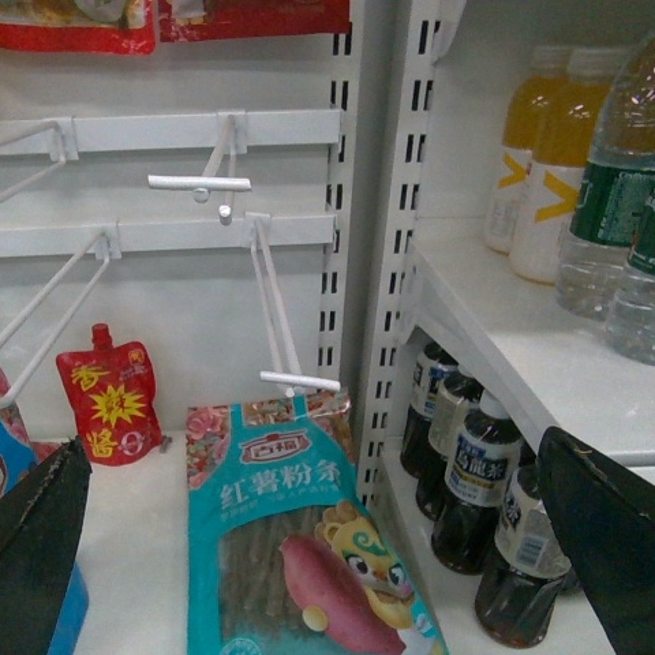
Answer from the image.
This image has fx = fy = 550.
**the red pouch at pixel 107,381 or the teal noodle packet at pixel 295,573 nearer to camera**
The teal noodle packet is closer to the camera.

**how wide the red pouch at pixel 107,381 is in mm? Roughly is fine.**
Best guess: 93 millimetres.

